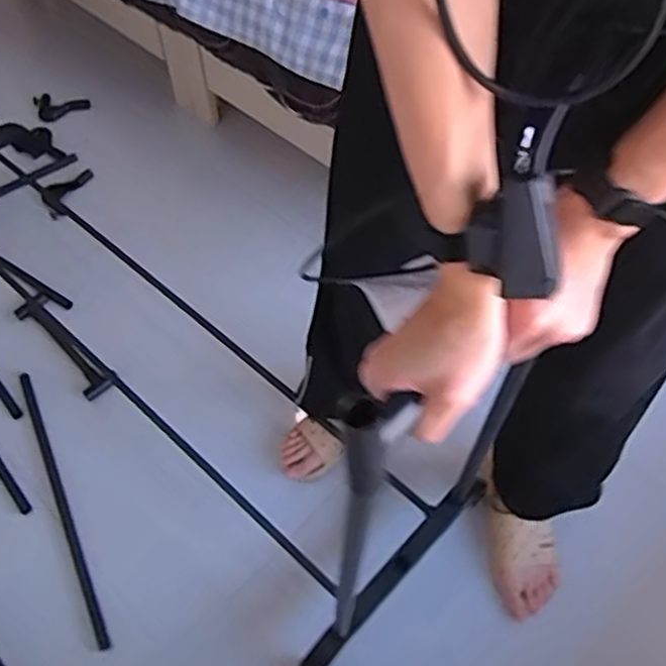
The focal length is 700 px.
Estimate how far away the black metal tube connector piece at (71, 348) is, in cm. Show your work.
Endpoints: (24, 297), (105, 392)
Physical size: about 26.5 cm
Size in pixels = sqrt((105 - 24)^2 + (392 - 297)^2) = 125 px
Distance = focal length * physical size / size in pixels = 700 * 26.5 / 125 = 148.4 cm
